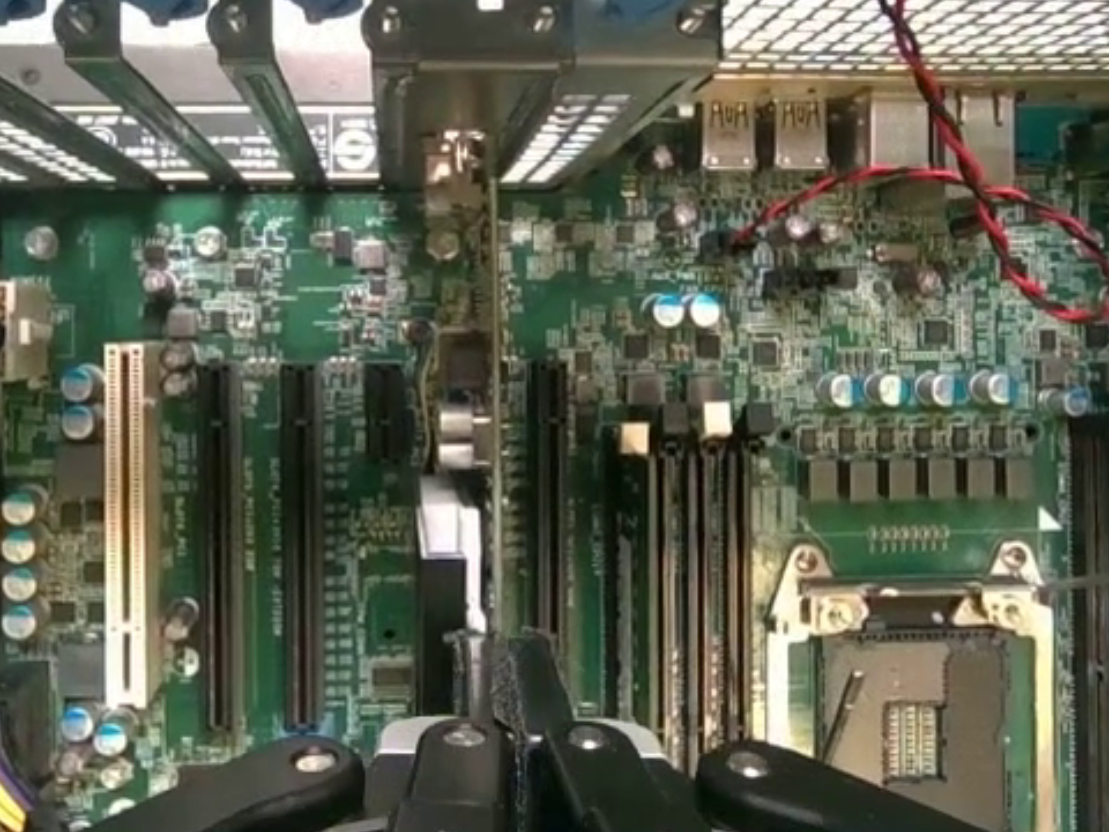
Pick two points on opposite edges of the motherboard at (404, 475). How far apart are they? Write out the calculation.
True size ≈ 28.2 cm
Endpoints: (6, 473), (1106, 480)
Size in pixels = √((1106 - 6)² + (480 - 473)²) = 1100 px
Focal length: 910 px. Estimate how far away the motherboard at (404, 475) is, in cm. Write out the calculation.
Depth = focal length × true size / size in pixels = 910 × 28.2 / 1100 = 23.3 cm
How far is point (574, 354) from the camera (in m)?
0.233
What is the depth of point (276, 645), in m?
0.229
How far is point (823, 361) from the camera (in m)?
0.235
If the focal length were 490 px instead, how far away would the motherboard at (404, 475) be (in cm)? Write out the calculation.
Depth = focal length × true size / size in pixels = 490 × 28.2 / 1100 = 12.6 cm
